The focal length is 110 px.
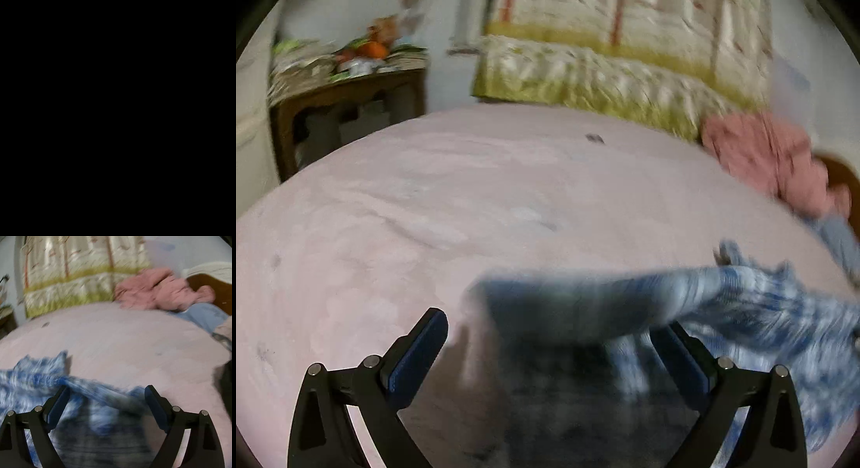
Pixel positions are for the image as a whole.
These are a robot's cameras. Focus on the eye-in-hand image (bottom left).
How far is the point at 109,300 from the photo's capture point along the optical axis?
1.062m

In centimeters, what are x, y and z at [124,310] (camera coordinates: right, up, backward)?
(6.4, 29.5, -74.0)

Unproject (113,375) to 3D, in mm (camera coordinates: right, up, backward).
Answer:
(-4, -51, -230)

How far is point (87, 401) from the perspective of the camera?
16.4 cm

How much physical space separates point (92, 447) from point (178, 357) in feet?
0.917

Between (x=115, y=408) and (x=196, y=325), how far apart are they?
1.839 ft

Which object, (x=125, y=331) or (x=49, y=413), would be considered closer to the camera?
(x=49, y=413)

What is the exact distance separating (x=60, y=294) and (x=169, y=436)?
1377mm

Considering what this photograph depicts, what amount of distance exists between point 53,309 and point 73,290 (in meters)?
0.329

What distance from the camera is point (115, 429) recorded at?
12.3 centimetres

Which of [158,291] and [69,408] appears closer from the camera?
[69,408]

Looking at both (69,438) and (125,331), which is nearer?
(69,438)

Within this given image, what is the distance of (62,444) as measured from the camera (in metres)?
0.097

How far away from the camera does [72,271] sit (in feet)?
2.923

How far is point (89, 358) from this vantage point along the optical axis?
29.3 centimetres

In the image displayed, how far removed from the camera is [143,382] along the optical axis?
208 millimetres

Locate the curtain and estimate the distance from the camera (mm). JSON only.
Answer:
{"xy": [79, 277], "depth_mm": 929}

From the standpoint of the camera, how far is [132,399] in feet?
0.475
